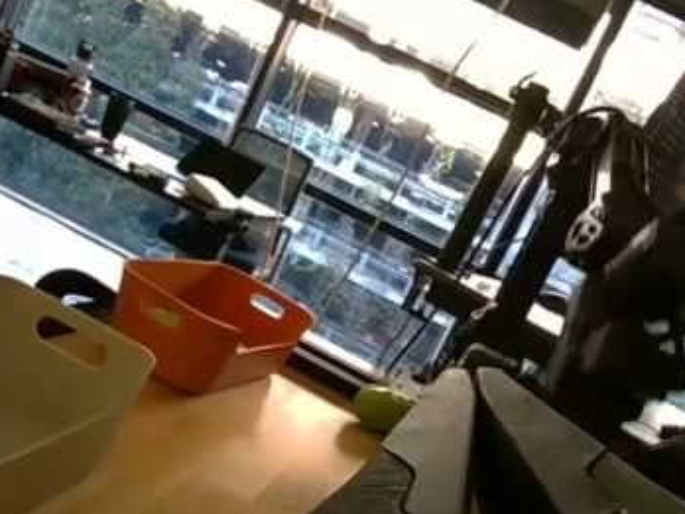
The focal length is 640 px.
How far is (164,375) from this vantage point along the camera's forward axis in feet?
1.99

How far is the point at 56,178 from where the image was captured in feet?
11.87

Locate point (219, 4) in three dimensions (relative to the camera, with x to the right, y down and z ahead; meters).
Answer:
(-0.617, -1.278, 3.378)

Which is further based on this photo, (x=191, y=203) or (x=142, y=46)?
(x=142, y=46)

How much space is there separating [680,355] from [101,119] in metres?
2.66

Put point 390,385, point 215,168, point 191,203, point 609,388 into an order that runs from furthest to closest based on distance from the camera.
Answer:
point 215,168, point 191,203, point 390,385, point 609,388

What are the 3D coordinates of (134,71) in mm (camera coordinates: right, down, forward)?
(-1078, -965, 3497)

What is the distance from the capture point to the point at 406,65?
3204 millimetres

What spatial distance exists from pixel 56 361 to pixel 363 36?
301.3cm

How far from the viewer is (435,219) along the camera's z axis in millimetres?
3228

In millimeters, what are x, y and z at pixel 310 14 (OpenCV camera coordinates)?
(-154, -1207, 3281)

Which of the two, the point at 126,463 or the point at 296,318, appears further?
the point at 296,318

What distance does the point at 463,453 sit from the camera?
0.07 metres

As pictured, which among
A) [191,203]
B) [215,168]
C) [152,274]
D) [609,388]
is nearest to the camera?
[609,388]

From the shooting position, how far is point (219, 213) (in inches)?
87.84

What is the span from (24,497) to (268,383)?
14.71 inches

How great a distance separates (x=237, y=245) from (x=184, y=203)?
18.32 inches

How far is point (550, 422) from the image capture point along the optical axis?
0.08m

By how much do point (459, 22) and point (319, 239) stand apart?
1.27 meters

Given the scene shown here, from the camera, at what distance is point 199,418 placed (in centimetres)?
57.8

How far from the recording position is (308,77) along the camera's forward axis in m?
3.33

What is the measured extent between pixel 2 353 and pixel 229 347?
0.19 meters
